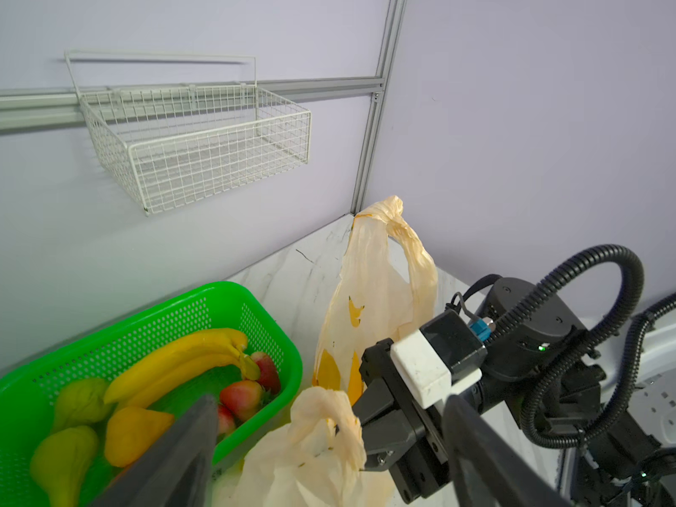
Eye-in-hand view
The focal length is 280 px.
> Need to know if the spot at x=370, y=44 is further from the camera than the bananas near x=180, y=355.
Yes
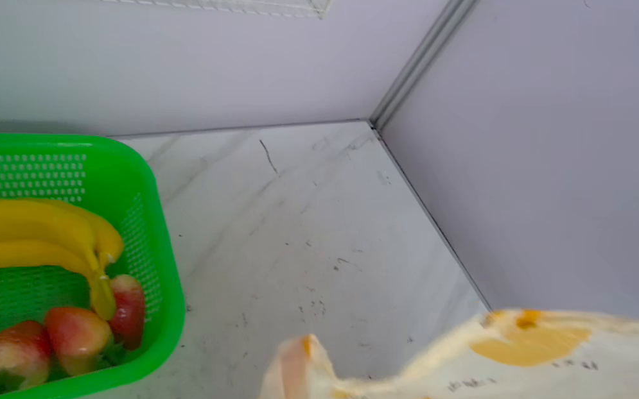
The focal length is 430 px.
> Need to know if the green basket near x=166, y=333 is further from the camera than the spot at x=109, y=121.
No
